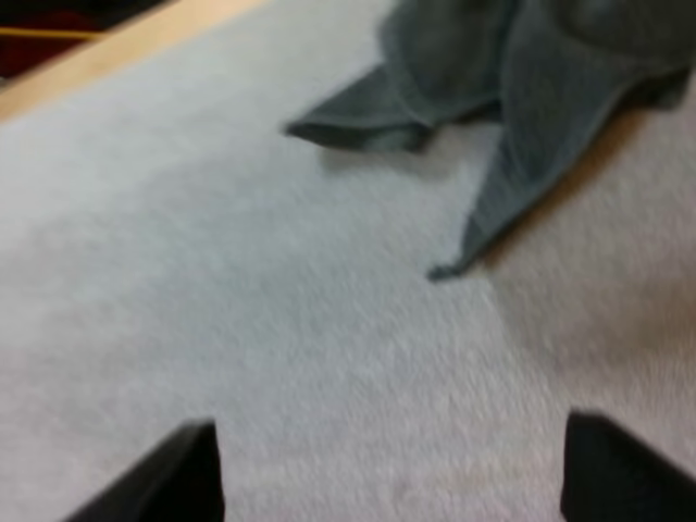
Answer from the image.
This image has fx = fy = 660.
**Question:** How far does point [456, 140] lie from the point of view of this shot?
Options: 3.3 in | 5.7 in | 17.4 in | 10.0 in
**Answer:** 17.4 in

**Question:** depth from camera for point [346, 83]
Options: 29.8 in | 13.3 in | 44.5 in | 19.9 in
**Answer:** 19.9 in

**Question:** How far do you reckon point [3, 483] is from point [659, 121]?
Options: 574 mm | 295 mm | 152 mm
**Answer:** 574 mm

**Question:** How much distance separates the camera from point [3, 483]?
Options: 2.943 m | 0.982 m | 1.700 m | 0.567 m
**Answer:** 0.567 m

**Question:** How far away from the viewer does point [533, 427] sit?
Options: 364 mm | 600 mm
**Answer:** 364 mm

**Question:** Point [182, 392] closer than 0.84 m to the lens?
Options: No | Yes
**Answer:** Yes

